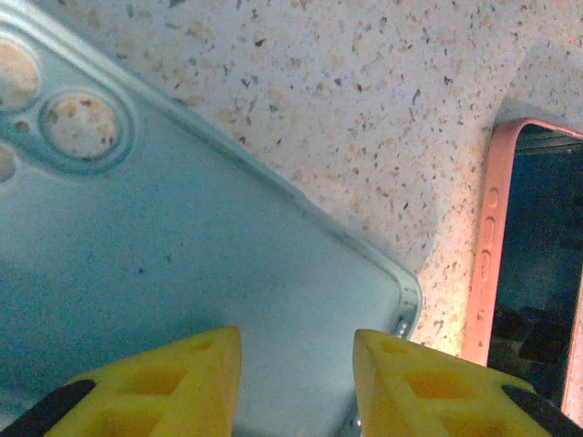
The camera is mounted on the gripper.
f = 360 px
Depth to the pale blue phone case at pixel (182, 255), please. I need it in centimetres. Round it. It's about 9 centimetres away.
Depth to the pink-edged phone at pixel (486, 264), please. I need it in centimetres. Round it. It's about 14 centimetres away.
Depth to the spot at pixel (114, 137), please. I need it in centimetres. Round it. It's about 9 centimetres away.
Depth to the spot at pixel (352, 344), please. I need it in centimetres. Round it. It's about 12 centimetres away.
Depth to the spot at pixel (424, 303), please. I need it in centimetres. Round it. It's about 14 centimetres away.
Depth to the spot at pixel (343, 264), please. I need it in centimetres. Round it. It's about 12 centimetres away.
